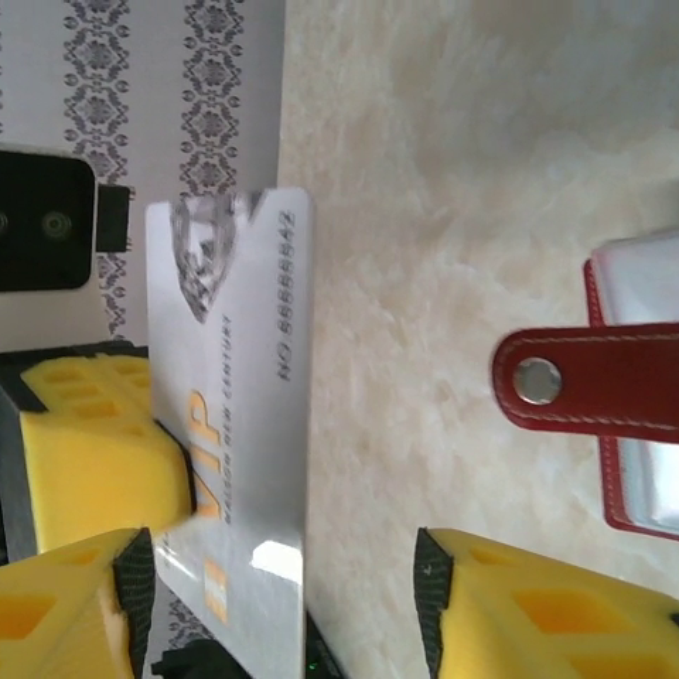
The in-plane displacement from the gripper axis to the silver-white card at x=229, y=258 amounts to 0.9 centimeters to the left and 4.5 centimeters up.
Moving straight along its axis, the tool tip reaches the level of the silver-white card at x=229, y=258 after 2.1 centimeters.
